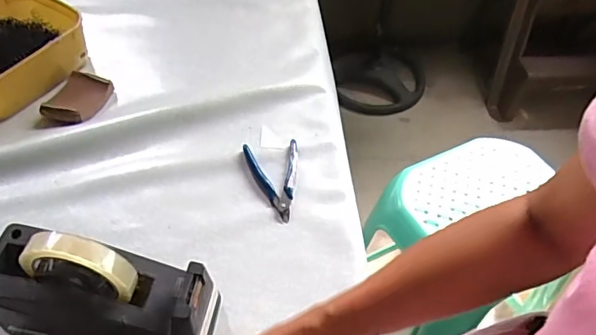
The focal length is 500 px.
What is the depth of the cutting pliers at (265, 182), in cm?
62.0
